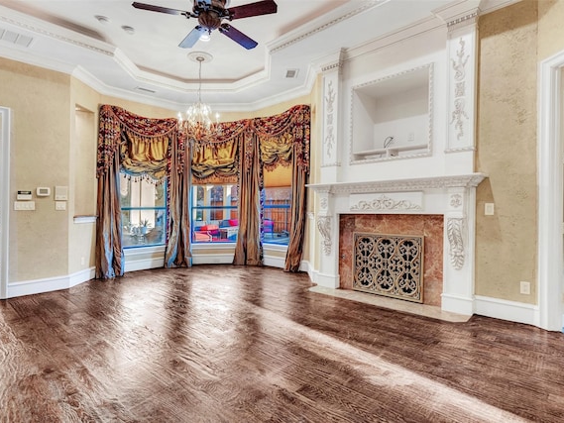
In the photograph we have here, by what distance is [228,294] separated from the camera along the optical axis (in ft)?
14.5

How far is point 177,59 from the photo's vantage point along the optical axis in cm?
520

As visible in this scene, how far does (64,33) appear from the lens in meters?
4.12

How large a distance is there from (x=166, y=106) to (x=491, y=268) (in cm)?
613

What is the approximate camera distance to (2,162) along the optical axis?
4333 mm

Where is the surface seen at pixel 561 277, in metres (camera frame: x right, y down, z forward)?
(2.70, 0.64, 3.09)

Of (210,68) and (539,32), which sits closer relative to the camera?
(539,32)

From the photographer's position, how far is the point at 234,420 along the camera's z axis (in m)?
1.81

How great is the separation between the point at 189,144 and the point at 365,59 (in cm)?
377

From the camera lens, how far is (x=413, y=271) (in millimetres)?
3967

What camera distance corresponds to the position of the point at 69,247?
16.1 feet

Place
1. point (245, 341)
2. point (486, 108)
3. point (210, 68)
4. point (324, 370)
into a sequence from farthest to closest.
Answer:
1. point (210, 68)
2. point (486, 108)
3. point (245, 341)
4. point (324, 370)

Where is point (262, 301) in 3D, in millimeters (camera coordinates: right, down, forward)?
(-248, 1134, 4095)

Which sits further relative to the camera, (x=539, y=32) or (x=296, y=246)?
(x=296, y=246)

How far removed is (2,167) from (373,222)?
495 centimetres

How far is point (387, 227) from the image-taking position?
424 centimetres

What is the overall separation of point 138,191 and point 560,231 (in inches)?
256

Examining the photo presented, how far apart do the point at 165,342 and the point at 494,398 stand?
8.22 ft

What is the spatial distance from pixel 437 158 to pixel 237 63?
11.4 feet

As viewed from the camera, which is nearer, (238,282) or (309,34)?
(309,34)

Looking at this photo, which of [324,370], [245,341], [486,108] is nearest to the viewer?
[324,370]

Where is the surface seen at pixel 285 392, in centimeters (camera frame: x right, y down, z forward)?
(3, 116, 208)

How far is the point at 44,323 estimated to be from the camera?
3.37m
